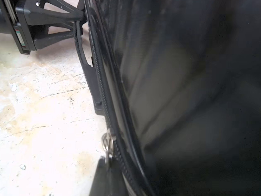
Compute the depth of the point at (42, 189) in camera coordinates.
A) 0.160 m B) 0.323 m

A

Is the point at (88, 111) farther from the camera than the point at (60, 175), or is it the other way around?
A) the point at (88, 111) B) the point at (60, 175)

A

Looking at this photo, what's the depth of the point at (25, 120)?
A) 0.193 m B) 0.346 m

A

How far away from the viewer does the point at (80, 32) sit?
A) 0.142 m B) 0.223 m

B

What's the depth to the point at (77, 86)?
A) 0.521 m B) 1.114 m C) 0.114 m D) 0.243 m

D

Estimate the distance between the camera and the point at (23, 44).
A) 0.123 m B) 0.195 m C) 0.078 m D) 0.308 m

B

